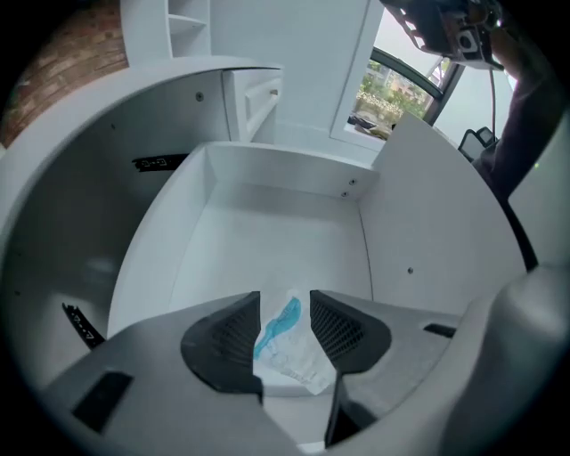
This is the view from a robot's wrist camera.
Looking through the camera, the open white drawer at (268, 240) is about 8.1 inches away.
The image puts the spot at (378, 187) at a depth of 8.2 inches.
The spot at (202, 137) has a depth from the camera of 7.7 inches.
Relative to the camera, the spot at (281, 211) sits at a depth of 9.1 inches.
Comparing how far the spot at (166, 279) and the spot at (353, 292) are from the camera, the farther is the spot at (353, 292).
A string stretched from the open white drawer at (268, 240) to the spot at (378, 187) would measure 8.5 inches.
